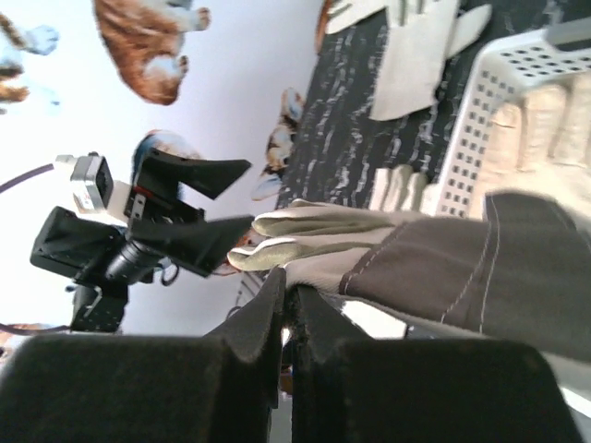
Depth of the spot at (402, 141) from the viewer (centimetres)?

56.6 centimetres

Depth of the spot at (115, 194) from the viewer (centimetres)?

37.9 centimetres

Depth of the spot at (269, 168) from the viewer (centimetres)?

93.1 centimetres

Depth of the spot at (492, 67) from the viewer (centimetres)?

38.1 centimetres

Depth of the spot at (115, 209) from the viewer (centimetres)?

37.0 centimetres

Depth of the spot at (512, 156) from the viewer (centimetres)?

37.8 centimetres

